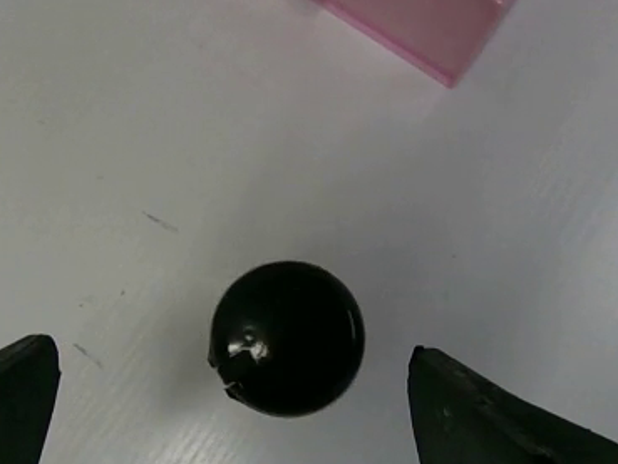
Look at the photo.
Q1. How far is it from pixel (476, 391) over to pixel (15, 232)?
A) 8.9 in
B) 13.7 in
C) 5.7 in
A1. A

Q2. How far is it from pixel (518, 461) over to pixel (64, 226)?
A) 9.1 in
B) 5.2 in
C) 16.0 in
A2. A

Q3. How far is it from pixel (392, 394) over to pixel (456, 164)?
A) 3.9 in
B) 7.0 in
A3. A

